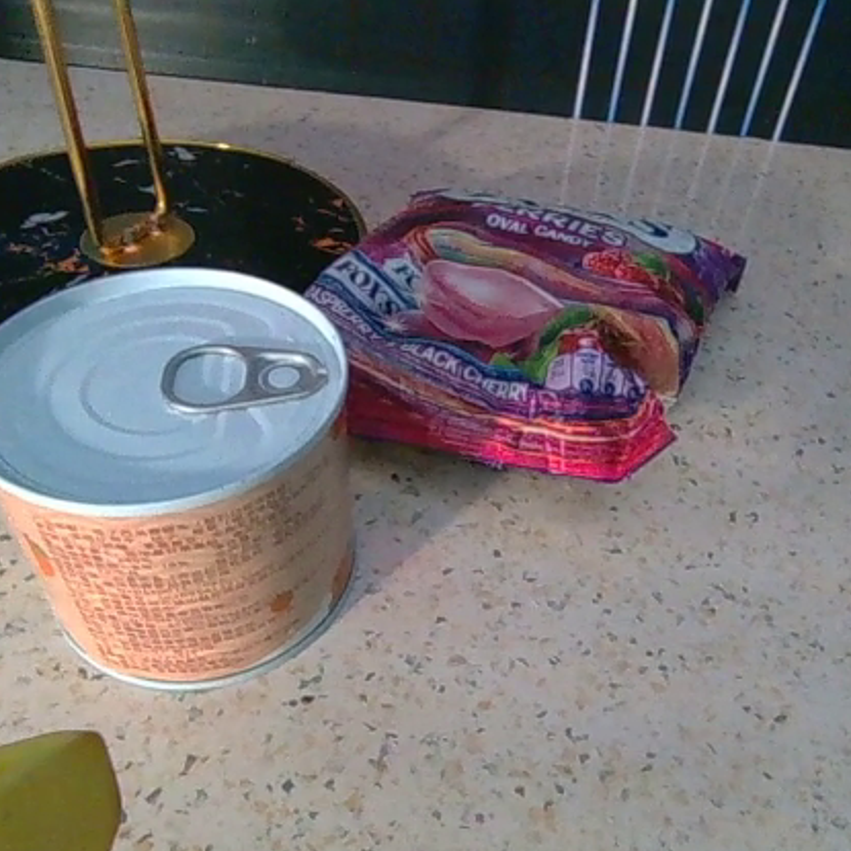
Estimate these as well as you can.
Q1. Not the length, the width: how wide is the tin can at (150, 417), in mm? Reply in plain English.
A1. 70 millimeters or so.

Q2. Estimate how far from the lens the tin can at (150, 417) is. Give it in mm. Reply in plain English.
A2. It's about 155 millimeters away.

